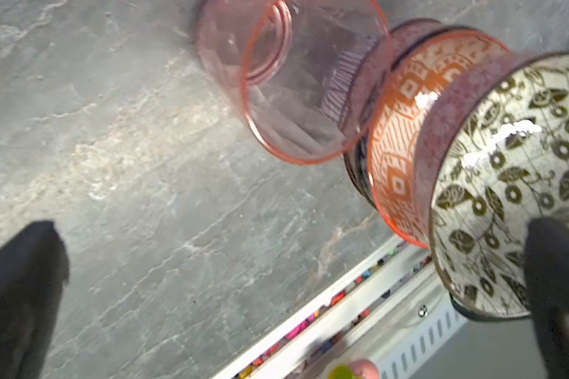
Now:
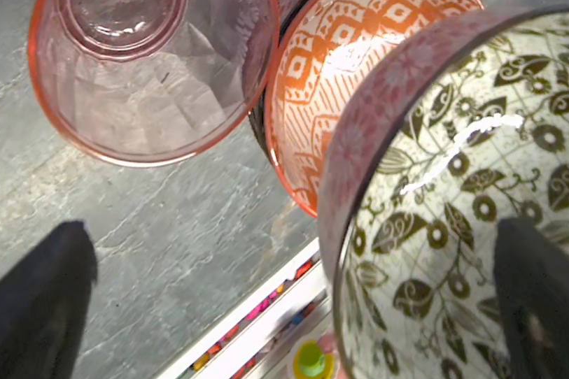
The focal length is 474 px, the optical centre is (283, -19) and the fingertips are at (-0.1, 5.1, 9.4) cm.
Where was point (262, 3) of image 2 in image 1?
[369, 53]
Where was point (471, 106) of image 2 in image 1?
[510, 119]
